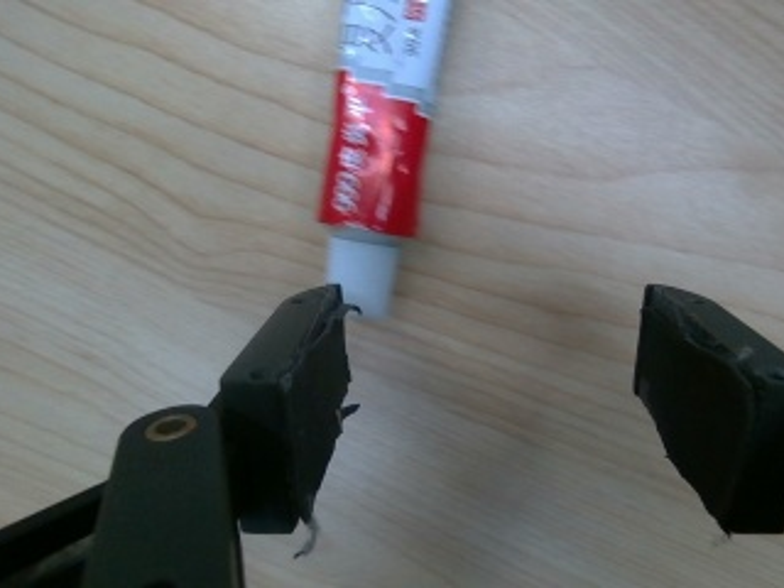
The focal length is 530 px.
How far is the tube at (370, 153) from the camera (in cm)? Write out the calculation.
Physical size ≈ 1.7 cm
Edge pixels: (331, 149), (421, 160)
Size in pixels = √((421 − 331)² + (160 − 149)²) = 91 px
Distance from the camera = focal length × physical size / size in pixels = 530 × 1.7 / 91 = 9.9 cm
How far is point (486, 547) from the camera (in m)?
0.138
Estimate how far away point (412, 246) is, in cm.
12.4
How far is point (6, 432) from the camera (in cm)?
13.5
